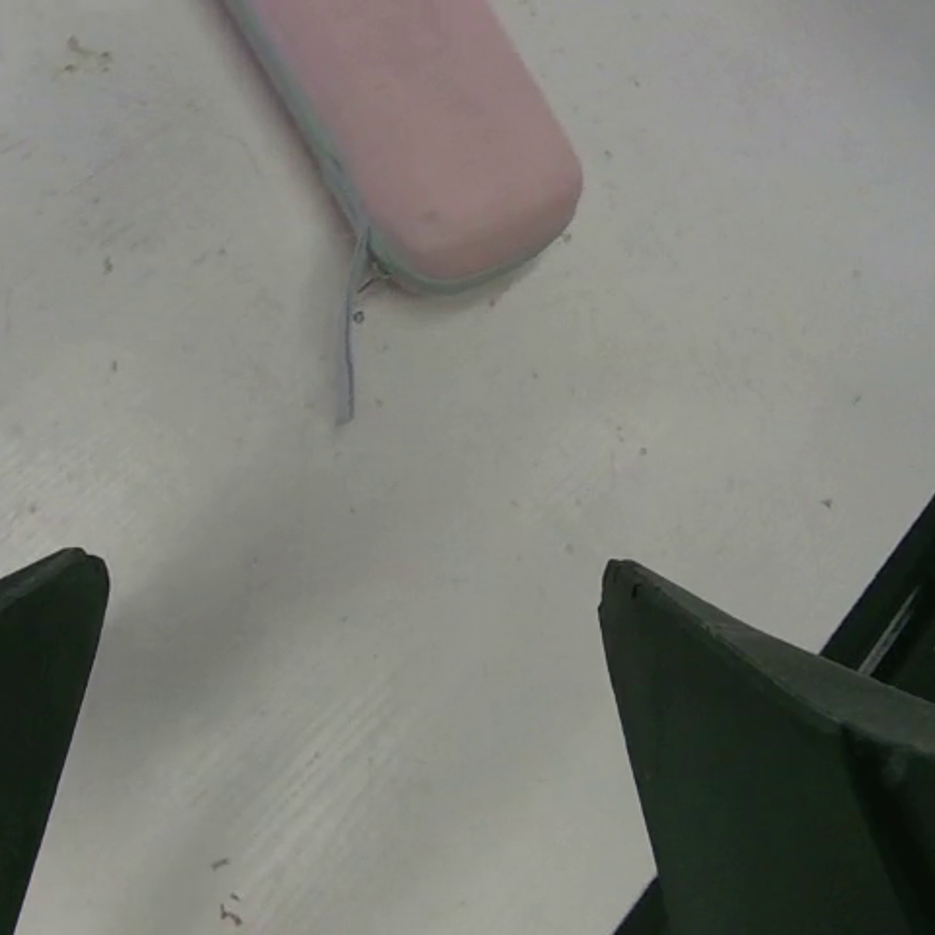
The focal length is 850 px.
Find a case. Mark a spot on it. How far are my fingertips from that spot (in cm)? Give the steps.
Where the fingertips would meet: at (348, 574), depth ≈ 14.9 cm
Case: at (415, 117), depth ≈ 26.1 cm
Forward = object depth - fingertip depth = 26.1 - 14.9 = 11.2 cm
Right of the fingertips ≈ 1.7 cm
Down from the fingertips ≈ -12.9 cm
Straight-line distance = √(forward² + right² + down²) = √(11.2² + 1.7² + (-12.9)²) = 17.2 cm
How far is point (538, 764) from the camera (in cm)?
29.7
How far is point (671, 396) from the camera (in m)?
0.336
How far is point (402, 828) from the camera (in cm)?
28.0
